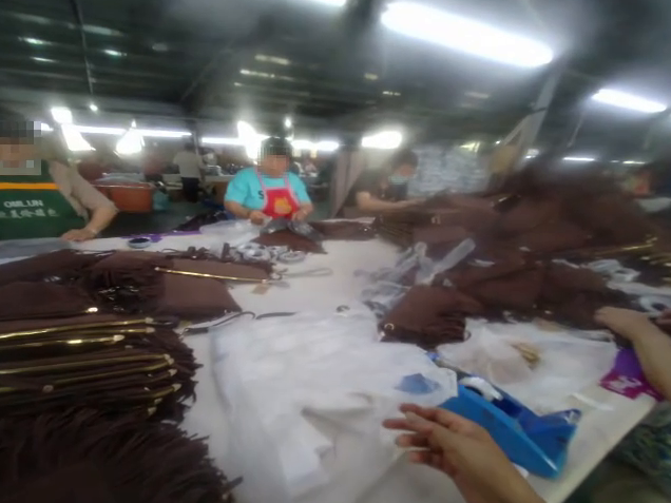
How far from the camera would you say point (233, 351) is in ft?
1.742

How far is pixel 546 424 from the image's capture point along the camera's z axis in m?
0.379

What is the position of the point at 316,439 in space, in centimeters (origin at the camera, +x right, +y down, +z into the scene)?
(-2.4, 33.0, 38.6)

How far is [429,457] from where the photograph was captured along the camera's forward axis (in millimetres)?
328

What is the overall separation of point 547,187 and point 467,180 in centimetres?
283.9

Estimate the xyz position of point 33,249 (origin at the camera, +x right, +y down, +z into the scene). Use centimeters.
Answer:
(-113.1, -1.2, 117.3)

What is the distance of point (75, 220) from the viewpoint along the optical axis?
1.563 m

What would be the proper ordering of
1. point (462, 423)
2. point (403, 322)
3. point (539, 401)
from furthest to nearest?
point (403, 322)
point (539, 401)
point (462, 423)

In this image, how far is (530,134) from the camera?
2.213m

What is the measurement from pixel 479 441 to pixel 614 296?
861 millimetres

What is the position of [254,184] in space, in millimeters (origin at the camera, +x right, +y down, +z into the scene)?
(-486, -511, 2049)

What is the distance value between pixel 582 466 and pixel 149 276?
38.50 inches

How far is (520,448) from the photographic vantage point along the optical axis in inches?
14.83

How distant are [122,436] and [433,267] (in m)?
0.887

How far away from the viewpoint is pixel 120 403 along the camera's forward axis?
0.372m

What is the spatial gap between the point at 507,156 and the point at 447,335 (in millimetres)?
2010

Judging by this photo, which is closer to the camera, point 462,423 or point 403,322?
point 462,423

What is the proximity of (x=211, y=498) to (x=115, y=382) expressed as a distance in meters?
0.237

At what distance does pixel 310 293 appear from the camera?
915 millimetres

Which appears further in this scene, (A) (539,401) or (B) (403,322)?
(B) (403,322)

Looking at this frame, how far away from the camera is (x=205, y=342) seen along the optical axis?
0.620 metres

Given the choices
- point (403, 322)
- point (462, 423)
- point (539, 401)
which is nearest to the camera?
point (462, 423)
